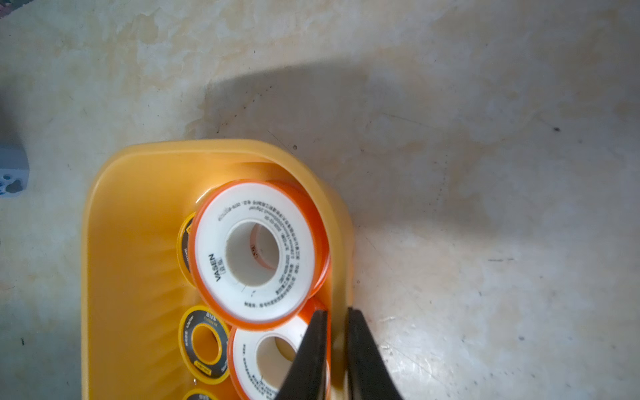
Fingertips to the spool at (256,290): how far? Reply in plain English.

Distance from the fingertips to the spool at (256,290): 42mm.

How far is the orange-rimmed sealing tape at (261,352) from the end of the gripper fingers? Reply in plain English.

From the fingertips, the distance to the orange-rimmed sealing tape at (261,352) comes to 78mm.

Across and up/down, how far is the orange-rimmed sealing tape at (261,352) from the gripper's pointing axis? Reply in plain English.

The sideways and vertical offset from the gripper's axis to the orange-rimmed sealing tape at (261,352) is 43mm to the left and 60mm down.

